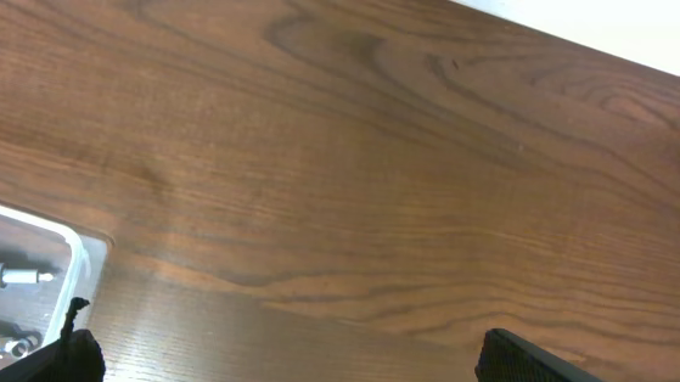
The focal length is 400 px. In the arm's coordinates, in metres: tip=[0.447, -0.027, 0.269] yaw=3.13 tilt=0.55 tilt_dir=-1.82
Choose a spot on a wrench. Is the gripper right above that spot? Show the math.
Wrench: pixel (13, 346)
Spot straight below the gripper: (245, 285)
Gap right in the image ≈ -0.199 m
Gap up in the image ≈ -0.053 m
Image right, in the arm's axes = (cos(yaw), sin(yaw)) = (cos(3.13), sin(3.13)) = (-1.000, 0.012)
Image up, in the arm's axes = (-sin(yaw), cos(yaw)) = (-0.012, -1.000)
Move = gap right * image right + gap up * image up = -0.199 * (-1.000, 0.012) + (-0.053) * (-0.012, -1.000) = (0.200, 0.051) m
Target = tip + move = (0.447, -0.027) + (0.200, 0.051) = (0.647, 0.024) m
Length of the move = sqrt(0.200^2 + 0.051^2) = 0.206 m
Lined up (within 0.02 m)? 0.206 >= 0.02, so no
